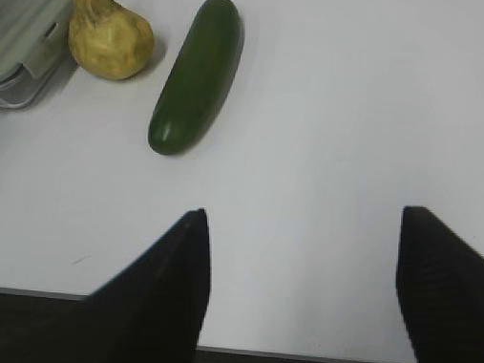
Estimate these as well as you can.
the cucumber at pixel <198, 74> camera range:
41.4 centimeters.
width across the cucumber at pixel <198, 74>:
5.5 centimeters.
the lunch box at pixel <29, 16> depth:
41.2 centimeters.
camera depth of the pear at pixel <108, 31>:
41.3 centimeters.
